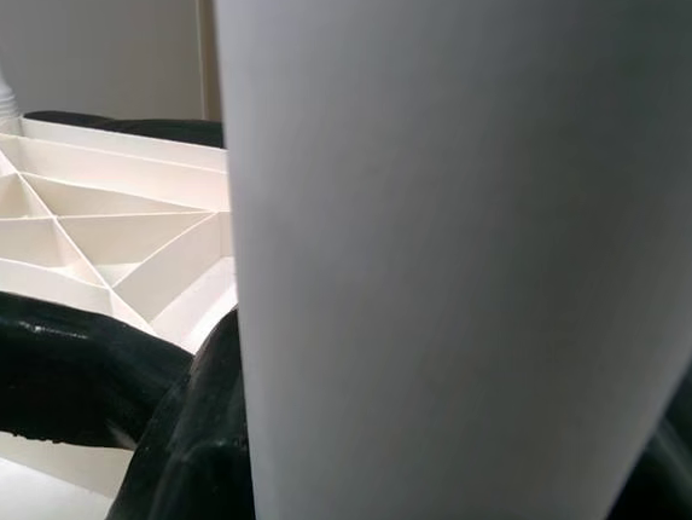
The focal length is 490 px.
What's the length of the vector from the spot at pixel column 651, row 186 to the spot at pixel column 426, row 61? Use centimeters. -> approx. 2 cm
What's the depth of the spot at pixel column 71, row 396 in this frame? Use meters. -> approx. 0.08 m
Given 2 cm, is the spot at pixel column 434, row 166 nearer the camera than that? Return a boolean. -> false
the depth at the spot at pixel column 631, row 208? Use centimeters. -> approx. 4 cm
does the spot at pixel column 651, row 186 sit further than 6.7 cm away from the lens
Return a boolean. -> false
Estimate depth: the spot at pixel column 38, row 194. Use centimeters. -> approx. 31 cm
